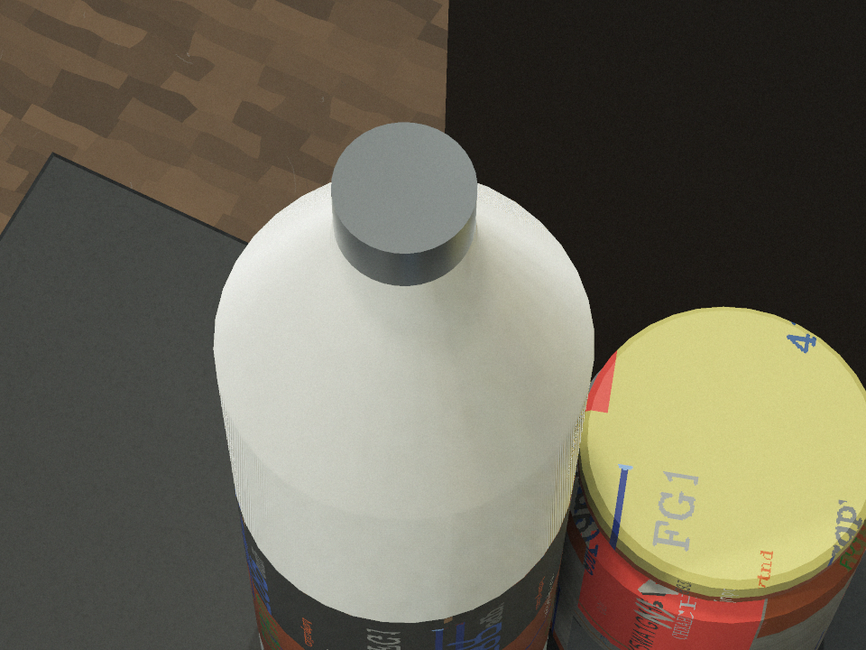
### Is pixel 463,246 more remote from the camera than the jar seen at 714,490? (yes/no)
no

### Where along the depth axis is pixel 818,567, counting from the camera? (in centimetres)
71.3

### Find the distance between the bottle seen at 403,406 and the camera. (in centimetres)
58.9

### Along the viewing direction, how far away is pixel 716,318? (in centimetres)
73.9

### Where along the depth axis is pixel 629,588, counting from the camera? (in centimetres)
72.8

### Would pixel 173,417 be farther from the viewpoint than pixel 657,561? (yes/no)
yes

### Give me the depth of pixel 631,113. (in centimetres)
142.0

